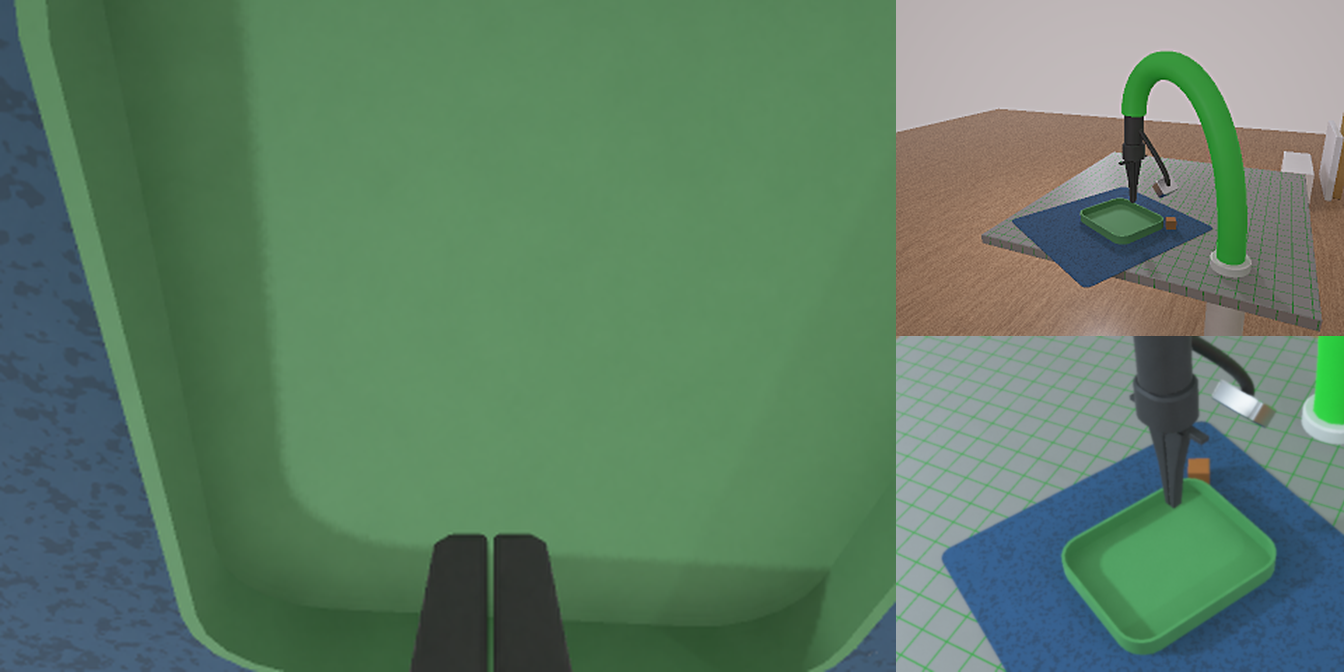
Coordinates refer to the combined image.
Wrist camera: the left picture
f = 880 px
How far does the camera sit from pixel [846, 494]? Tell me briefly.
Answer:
About 205 millimetres from the camera.
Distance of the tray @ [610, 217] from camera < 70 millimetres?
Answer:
No
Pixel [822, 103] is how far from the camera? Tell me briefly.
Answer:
139 millimetres or so.
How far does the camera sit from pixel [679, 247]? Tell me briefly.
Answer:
Roughly 159 millimetres.
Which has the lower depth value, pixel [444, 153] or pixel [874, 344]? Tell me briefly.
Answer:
Going with pixel [444, 153].
